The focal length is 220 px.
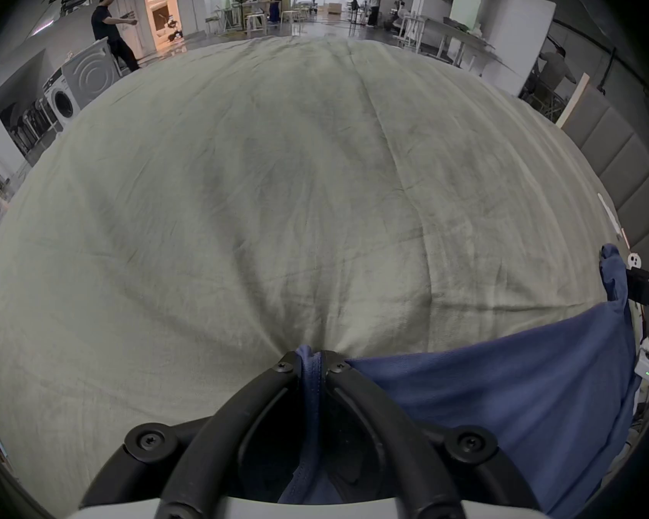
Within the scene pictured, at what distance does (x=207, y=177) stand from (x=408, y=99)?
25.7 cm

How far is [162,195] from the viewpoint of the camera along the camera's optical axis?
123 millimetres

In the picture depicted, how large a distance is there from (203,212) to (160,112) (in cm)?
21.4

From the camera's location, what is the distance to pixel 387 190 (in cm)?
13.8

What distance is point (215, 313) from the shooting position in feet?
0.31

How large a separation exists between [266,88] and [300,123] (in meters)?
0.10

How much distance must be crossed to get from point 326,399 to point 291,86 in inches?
11.65

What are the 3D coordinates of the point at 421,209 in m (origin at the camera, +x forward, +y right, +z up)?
(0.135, 0.065, 0.033)

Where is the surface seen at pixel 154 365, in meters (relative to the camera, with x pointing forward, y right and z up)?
(0.079, -0.085, -0.054)

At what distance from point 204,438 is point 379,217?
5.25 inches

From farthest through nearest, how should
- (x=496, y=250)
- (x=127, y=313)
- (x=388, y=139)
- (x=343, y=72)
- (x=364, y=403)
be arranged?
(x=343, y=72)
(x=388, y=139)
(x=496, y=250)
(x=127, y=313)
(x=364, y=403)

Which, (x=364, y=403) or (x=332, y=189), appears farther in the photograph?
(x=332, y=189)

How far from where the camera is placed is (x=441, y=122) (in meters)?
0.20

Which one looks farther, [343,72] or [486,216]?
[343,72]

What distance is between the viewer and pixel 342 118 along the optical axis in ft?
0.58

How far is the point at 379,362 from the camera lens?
102mm

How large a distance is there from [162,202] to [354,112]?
0.19 metres

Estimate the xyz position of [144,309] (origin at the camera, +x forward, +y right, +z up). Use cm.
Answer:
(9.1, -9.8, -2.8)

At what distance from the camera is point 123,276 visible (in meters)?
0.10

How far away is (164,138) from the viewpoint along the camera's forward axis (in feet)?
0.50

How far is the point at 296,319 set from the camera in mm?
102

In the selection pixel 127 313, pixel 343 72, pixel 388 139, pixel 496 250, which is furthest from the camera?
pixel 343 72
